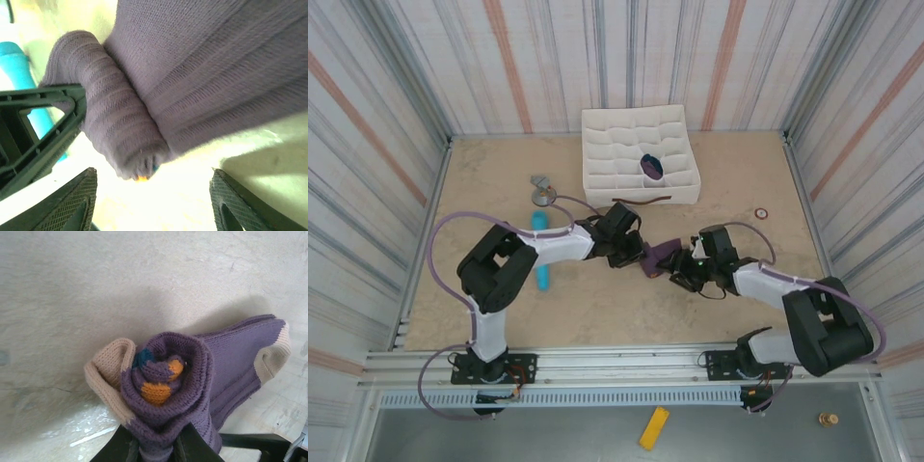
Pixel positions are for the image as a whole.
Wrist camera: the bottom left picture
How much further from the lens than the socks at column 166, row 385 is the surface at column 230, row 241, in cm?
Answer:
4.5
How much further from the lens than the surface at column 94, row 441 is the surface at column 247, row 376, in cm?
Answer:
5.9
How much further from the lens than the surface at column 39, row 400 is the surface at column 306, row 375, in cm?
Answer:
24.4
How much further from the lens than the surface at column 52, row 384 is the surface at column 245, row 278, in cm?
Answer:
5.8
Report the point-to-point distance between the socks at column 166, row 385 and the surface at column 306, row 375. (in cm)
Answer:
36.6
